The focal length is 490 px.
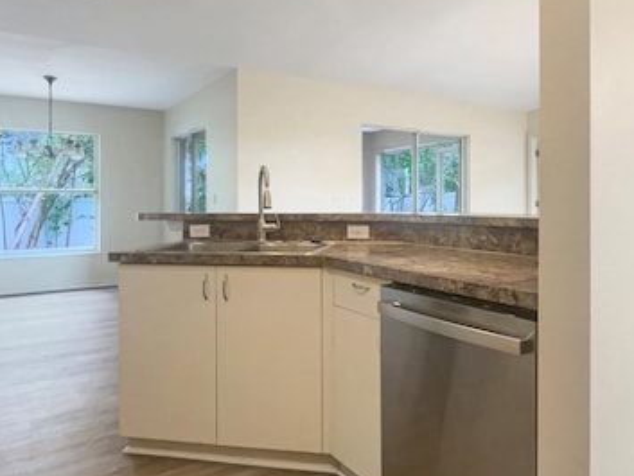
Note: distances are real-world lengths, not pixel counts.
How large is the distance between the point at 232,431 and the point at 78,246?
241 inches

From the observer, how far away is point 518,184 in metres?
7.03

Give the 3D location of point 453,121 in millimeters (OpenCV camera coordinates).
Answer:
(1853, -1546, 6534)

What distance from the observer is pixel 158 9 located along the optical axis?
3890mm

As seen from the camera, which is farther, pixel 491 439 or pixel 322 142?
pixel 322 142

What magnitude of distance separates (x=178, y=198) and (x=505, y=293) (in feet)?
22.2

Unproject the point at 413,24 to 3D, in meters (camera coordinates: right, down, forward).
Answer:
(0.84, -1.79, 4.21)

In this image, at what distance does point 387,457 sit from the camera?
5.14ft

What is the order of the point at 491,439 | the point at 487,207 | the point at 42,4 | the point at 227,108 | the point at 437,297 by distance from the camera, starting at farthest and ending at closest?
the point at 487,207, the point at 227,108, the point at 42,4, the point at 437,297, the point at 491,439

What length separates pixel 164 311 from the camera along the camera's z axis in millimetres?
2179

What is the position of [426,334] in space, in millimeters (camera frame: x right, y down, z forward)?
(316, 278, 1364)

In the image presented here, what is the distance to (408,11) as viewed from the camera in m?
3.97

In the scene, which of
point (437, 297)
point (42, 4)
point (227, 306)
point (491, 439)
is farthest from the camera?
point (42, 4)

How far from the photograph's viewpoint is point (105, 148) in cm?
741

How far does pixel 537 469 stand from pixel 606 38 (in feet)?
2.93

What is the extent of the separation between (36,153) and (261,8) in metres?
4.67

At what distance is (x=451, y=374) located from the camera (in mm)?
1275

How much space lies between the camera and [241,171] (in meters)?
5.14

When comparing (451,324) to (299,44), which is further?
(299,44)

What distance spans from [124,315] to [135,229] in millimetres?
5666

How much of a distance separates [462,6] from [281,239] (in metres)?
2.49

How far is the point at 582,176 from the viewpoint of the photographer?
0.88m

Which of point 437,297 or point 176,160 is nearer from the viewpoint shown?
point 437,297
